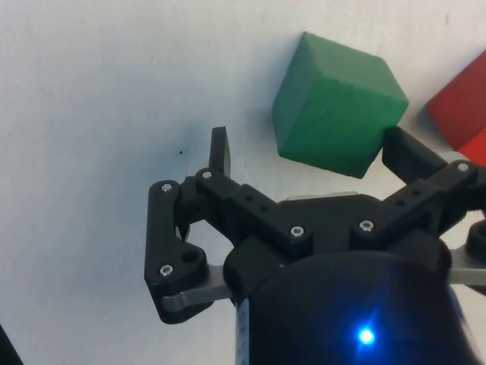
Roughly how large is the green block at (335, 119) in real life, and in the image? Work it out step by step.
Physical size ≈ 6.7 cm
Edge pixels: (319, 166), (359, 51)
Size in the image = √((359 - 319)² + (166 - 51)²) = 122 px
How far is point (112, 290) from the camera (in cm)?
38.9
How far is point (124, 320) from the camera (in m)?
0.417
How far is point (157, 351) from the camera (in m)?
0.448
